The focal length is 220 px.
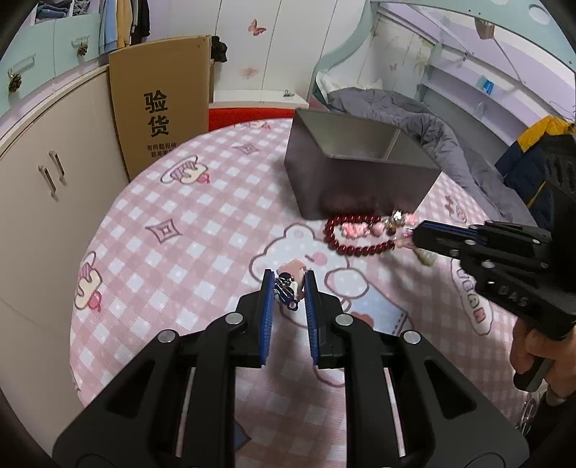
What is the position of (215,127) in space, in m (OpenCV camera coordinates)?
(-0.457, -0.581, 1.234)

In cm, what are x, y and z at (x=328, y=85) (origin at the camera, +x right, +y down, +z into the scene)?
(28.4, -98.4, 137.5)

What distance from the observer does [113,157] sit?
0.750 m

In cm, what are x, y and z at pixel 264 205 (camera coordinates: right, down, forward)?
(-2.2, -1.5, 20.0)

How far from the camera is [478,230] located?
131mm

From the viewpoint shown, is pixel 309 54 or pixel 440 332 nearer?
pixel 440 332

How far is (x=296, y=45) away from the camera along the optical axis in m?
1.237

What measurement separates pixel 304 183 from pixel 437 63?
2376mm

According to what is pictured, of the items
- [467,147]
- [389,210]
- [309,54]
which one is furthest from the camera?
[309,54]

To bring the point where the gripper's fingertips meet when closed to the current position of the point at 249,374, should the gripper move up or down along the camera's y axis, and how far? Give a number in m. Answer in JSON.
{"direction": "down", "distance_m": 0.054}

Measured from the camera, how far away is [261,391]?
10.0 centimetres

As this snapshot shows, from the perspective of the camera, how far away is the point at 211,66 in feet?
3.175

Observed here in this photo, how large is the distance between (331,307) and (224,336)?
45 mm

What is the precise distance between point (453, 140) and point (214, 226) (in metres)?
1.165

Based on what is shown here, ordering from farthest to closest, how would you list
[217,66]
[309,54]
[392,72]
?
[392,72]
[309,54]
[217,66]

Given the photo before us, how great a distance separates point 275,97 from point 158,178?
1.420 metres

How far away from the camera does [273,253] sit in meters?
0.168

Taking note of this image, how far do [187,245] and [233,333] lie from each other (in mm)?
106

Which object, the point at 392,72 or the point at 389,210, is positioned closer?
the point at 389,210

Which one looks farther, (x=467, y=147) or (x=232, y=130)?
(x=467, y=147)

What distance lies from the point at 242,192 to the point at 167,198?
0.236 feet

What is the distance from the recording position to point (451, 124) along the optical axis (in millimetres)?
1495

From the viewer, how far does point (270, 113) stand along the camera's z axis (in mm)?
1281

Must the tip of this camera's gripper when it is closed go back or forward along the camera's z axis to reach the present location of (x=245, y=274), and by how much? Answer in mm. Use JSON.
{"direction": "forward", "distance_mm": 21}

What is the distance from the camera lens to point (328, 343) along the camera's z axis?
0.229 ft

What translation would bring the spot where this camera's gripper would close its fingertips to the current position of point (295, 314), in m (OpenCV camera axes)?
(0.004, 0.026, 0.008)

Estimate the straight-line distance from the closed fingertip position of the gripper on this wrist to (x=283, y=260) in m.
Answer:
0.036
